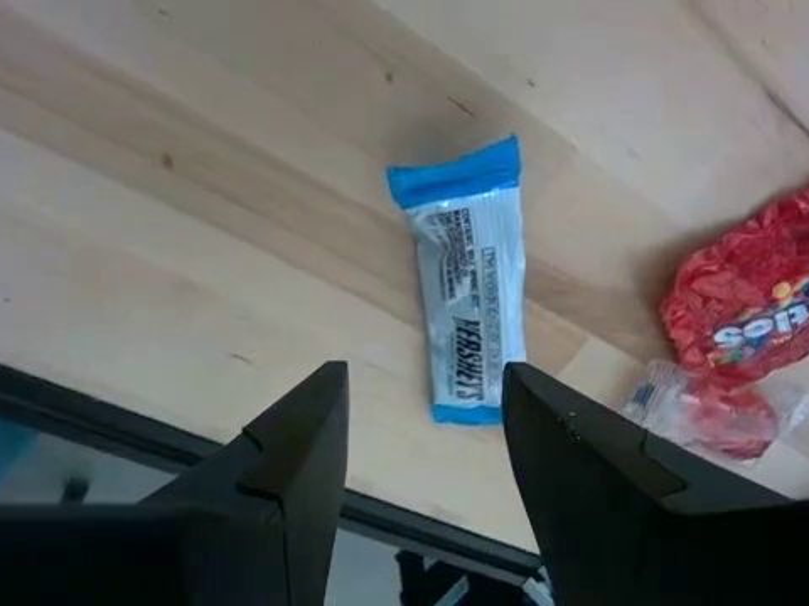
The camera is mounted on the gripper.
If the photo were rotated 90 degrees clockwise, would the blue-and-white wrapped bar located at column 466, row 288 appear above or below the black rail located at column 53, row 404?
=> below
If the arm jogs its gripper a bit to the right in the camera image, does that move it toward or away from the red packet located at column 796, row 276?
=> toward
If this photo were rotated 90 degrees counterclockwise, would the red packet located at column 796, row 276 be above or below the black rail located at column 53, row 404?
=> above
